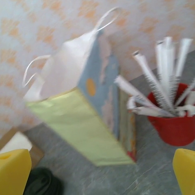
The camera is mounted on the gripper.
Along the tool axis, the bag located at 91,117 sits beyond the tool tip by 15.1 cm.
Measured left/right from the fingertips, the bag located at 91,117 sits 1.6 cm left.
